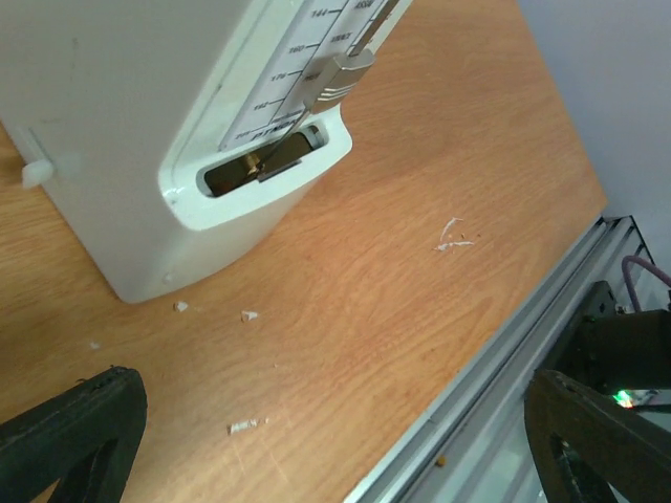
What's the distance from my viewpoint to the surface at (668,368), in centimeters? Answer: 30.2 centimeters
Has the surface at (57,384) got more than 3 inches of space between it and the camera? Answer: yes
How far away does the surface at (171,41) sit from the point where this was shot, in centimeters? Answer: 8.5 centimeters
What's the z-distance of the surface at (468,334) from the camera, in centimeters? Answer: 27.7 centimeters
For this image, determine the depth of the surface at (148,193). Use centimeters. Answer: 11.1 centimeters
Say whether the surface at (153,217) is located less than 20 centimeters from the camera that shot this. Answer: yes
